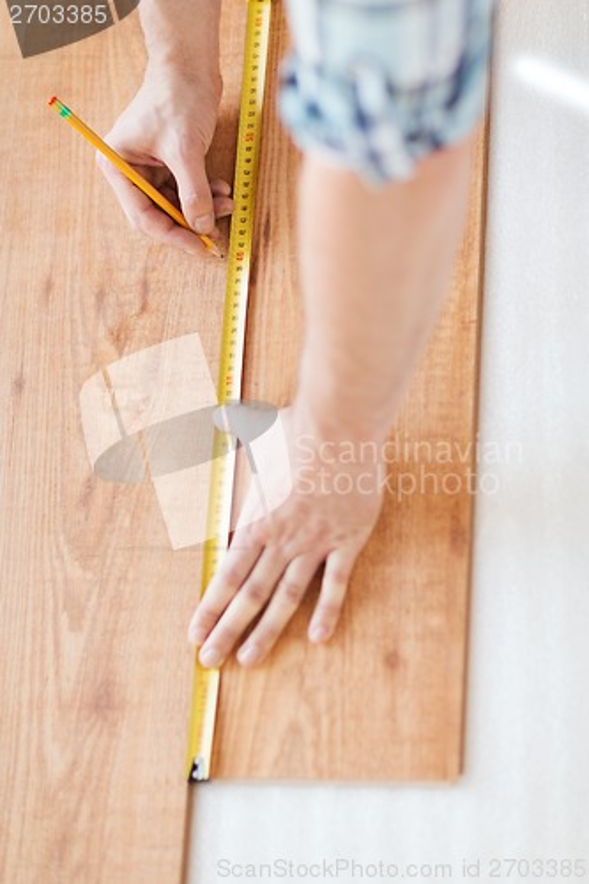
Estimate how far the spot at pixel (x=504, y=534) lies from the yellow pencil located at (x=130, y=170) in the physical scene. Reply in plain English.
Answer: The distance is about 0.39 m.
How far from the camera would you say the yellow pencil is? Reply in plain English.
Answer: I'd estimate 1.30 m.
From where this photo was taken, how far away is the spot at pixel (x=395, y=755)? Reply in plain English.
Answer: The depth is 1.19 m.
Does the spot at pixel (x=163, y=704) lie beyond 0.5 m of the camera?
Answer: Yep
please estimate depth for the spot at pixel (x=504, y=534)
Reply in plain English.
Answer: I'd estimate 1.25 m.
